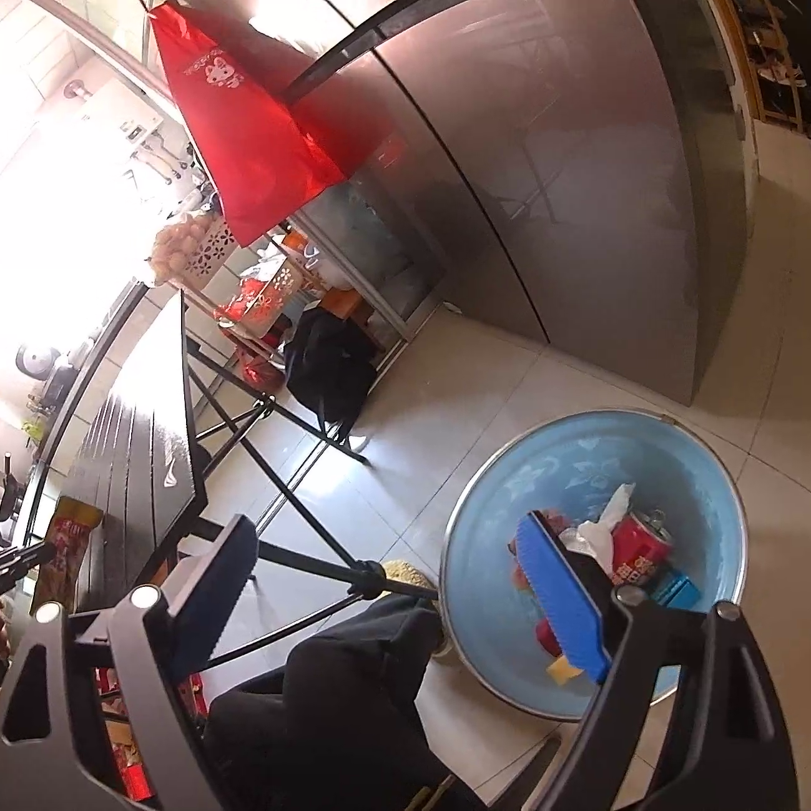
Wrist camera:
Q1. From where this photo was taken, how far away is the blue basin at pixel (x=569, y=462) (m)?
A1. 0.327 m.

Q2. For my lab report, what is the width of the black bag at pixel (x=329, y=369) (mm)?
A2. 305 mm.

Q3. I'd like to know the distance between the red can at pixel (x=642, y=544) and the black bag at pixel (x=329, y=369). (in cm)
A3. 106.2 cm.

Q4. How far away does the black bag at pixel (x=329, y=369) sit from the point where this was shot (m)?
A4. 1.208 m.

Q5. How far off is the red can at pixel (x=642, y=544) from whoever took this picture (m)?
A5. 0.257 m.

